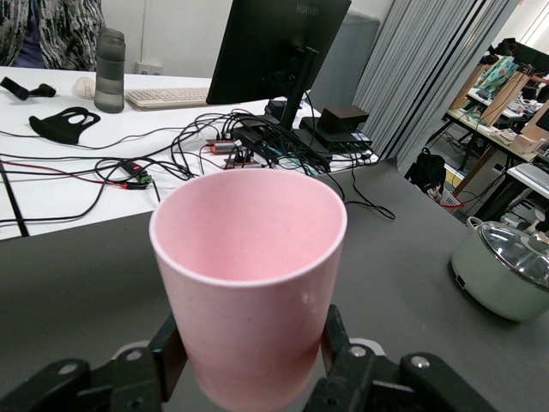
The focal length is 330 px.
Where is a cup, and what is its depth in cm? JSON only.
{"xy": [246, 240], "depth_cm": 15.5}
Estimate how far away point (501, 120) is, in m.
2.470
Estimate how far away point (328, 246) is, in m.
0.128
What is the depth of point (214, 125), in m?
1.098
